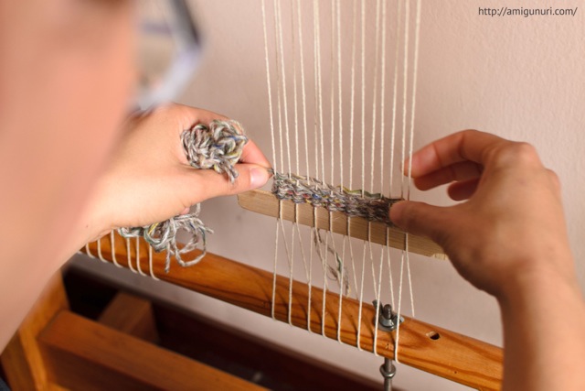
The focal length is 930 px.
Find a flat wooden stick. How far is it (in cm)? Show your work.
Pixel: (336, 223)
Edge pixels: (238, 196), (446, 256)
Span in the image = sqrt((446 - 238)^2 + (256 - 196)^2) = 216 px
Real span: about 18.0 cm
Depth = focal length * real span / span in the image = 930 * 18.0 / 216 = 77.5 cm
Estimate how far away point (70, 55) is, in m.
0.388
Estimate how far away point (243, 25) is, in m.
0.838
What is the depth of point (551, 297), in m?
0.584
